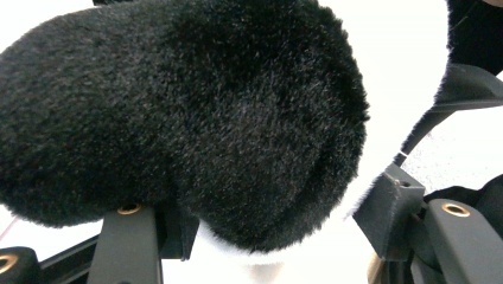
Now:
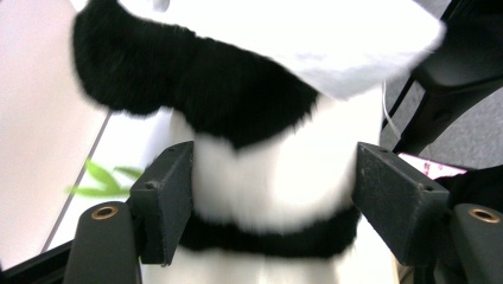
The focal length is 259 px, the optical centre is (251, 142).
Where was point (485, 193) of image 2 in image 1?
hidden
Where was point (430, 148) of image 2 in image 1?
hidden
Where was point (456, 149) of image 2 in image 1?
hidden
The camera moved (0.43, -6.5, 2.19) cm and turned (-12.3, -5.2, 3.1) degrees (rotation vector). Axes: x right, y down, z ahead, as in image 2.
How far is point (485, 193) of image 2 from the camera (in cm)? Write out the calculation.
Same point in image 1: hidden, so can't triangulate
Depth by eye ≈ 32.8 cm
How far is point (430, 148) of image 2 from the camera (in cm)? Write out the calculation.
Same point in image 1: hidden, so can't triangulate
Depth by eye ≈ 101.5 cm
